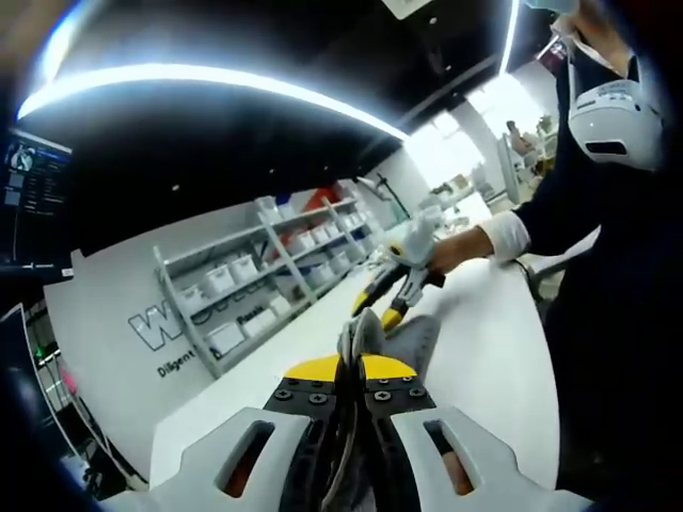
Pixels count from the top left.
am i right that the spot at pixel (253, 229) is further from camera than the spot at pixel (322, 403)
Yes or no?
Yes

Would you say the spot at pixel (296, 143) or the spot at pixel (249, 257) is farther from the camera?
Looks like the spot at pixel (296, 143).

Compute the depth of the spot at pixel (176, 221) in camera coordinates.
It's about 2.55 m away.

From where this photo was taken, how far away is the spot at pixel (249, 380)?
0.61 m, roughly.

